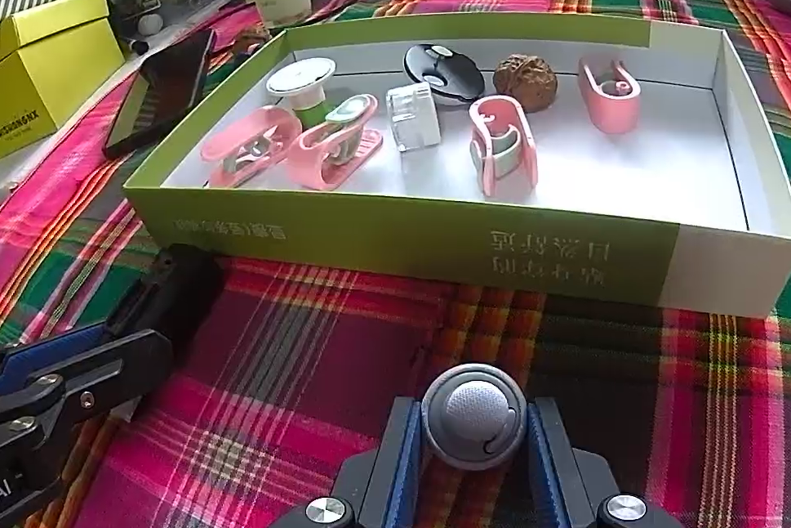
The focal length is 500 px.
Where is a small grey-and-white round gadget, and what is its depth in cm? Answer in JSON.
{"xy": [473, 409], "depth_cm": 11.4}
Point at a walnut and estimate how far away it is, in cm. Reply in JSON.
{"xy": [523, 77], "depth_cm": 20.3}
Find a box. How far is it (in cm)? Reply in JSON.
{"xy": [714, 235], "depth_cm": 11.8}
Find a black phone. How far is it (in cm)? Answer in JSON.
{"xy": [166, 91], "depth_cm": 29.1}
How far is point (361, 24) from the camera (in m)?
0.241
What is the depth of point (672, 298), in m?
0.141
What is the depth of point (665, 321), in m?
0.143
